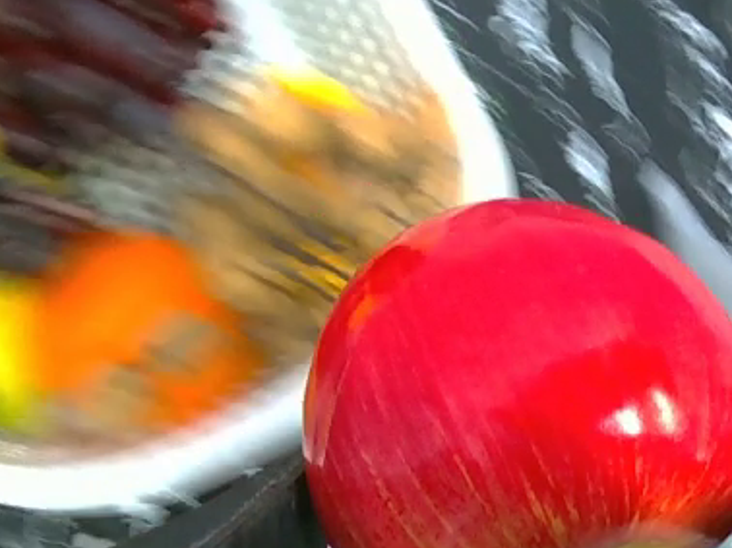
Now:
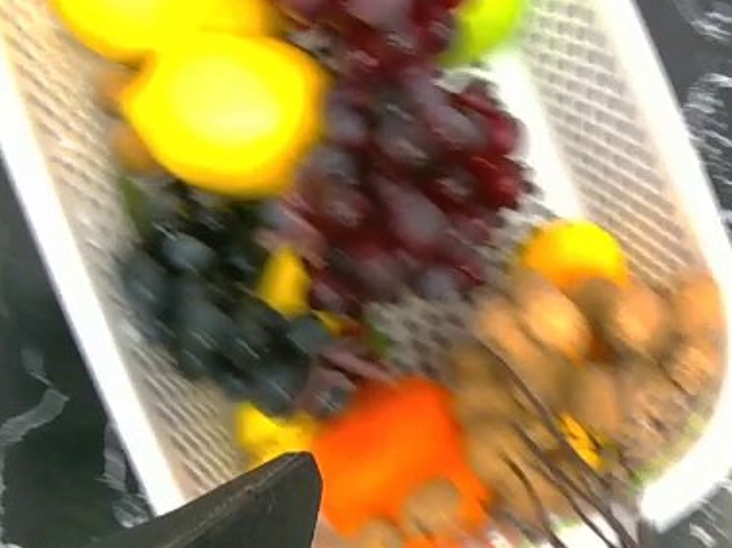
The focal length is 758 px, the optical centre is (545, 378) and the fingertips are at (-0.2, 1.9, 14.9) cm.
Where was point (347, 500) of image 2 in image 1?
[72, 355]
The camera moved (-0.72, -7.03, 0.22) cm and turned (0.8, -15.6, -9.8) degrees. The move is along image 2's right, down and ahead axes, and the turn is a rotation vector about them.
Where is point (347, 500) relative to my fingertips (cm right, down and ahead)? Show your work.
Same point in image 1: (72, 355)
Lens distortion: small
Corrected for the turn = (72, 355) rotated by (-0.8, 15.6, 9.8) degrees = (330, 313)
Disparity in y = 313 − 500 = -187 px
Pixels from centre = 313 − 378 = -65 px
Depth = (focal length × move down − pixels from centre × move ahead) / disparity = (758 × (-7.03) − (-65) × 0.22) / (-187) = (-5328.74 − (-14.3)) / (-187) = -5314.44 / (-187) = 28.4 cm
Right of the camera = (x − centre x) × depth / focal length = (347 − 545) × 28.4 / 758 = -7.4 cm
Down from the camera = (y − centre y) × depth / focal length = (500 − 378) × 28.4 / 758 = 4.6 cm
From the fingertips = (right, down, depth) − fingertips = (-7.4, 4.6, 28.4) − (-0.2, 1.9, 14.9) = (-7.2, 2.7, 13.5) cm
Between the fingers? no
